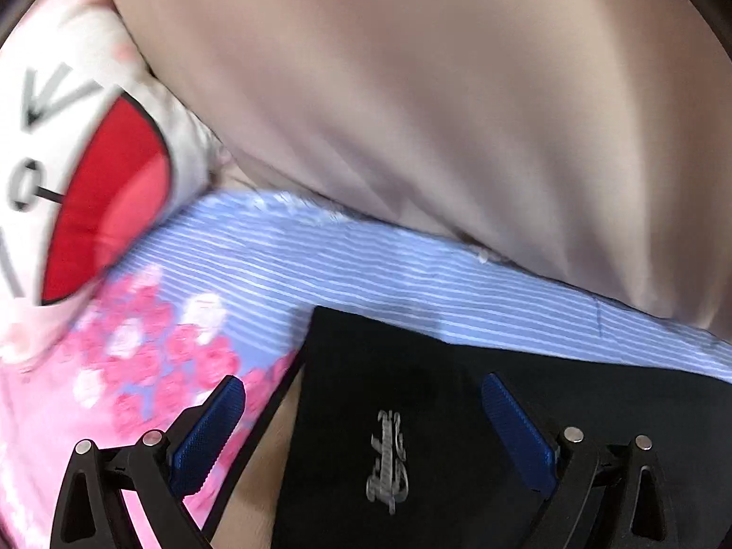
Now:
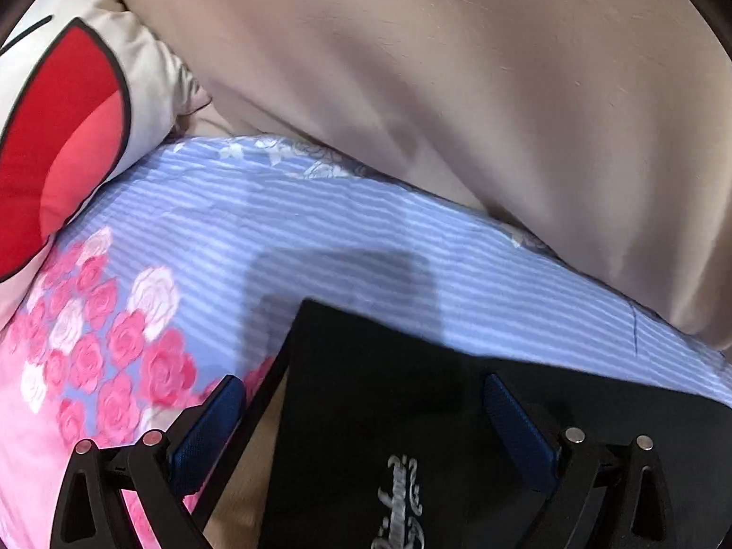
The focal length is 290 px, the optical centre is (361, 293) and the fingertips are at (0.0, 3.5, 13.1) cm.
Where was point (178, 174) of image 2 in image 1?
[214, 222]
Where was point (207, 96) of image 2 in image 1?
[233, 159]
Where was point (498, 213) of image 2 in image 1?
[466, 238]
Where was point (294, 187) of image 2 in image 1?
[308, 232]
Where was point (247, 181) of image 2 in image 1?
[271, 228]
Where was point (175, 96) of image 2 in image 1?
[208, 158]
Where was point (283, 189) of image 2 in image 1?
[299, 233]
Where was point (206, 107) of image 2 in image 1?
[233, 168]
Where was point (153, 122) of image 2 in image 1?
[191, 179]
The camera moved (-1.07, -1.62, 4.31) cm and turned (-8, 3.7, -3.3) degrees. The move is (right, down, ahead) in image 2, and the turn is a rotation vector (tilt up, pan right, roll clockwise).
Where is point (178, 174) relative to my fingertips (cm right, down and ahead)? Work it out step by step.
Match in image 1: (214, 222)
Lens distortion: too large to triangulate
Estimated depth ≈ 14.5 cm
Right of the camera ≈ -11.7 cm
Down from the camera ≈ -7.5 cm
Offset = (right, down, depth) − fingertips = (-11.7, -7.5, 14.5) − (0.0, 3.5, 13.1) = (-11.7, -11.0, 1.4) cm
Between the fingers? no
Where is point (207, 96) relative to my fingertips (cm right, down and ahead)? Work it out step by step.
Match in image 1: (233, 159)
Lens distortion: too large to triangulate
Estimated depth ≈ 16.1 cm
Right of the camera ≈ -11.9 cm
Down from the camera ≈ -15.2 cm
Offset = (right, down, depth) − fingertips = (-11.9, -15.2, 16.1) − (0.0, 3.5, 13.1) = (-11.9, -18.7, 3.0) cm
Between the fingers? no
